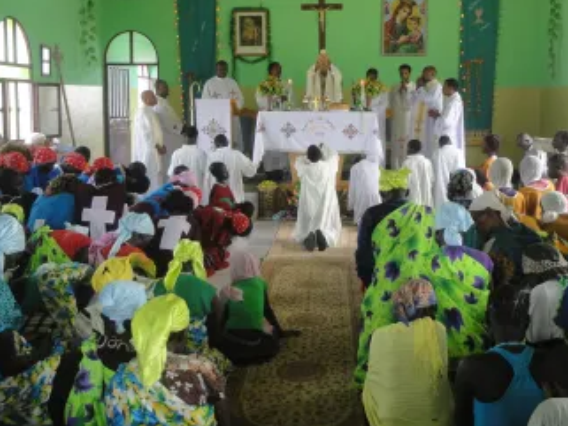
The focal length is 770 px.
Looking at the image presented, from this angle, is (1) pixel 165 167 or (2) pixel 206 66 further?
(2) pixel 206 66

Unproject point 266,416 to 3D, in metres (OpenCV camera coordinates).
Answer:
(-0.09, 1.02, 3.91)

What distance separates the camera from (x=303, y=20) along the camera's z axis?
14.0 m

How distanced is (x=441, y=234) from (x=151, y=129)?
23.9ft

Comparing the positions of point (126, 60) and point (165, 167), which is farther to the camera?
point (126, 60)

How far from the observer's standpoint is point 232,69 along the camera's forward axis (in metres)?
14.3

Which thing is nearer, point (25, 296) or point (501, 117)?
point (25, 296)

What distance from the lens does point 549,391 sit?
89.3 inches

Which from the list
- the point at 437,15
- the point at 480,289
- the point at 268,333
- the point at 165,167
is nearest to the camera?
the point at 480,289

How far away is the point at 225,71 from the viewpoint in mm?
11824

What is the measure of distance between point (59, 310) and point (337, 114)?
6154 millimetres

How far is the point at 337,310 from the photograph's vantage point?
5713mm

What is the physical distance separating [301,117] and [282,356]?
5.14m

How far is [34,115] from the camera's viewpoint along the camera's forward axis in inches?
453

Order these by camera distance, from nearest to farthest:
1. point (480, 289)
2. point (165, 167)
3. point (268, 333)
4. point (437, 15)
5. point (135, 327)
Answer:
point (135, 327), point (480, 289), point (268, 333), point (165, 167), point (437, 15)

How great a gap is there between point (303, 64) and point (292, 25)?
0.74 meters

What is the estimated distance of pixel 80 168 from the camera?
259 inches

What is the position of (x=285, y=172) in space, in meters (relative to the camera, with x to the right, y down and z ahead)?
(0.03, -0.60, 11.29)

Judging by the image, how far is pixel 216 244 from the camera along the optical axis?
17.2 ft

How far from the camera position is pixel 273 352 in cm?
468

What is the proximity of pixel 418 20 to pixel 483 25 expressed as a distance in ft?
3.98

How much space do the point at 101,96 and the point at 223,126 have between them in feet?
16.5

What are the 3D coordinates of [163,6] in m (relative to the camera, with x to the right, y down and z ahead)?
(-2.22, -3.83, 14.20)
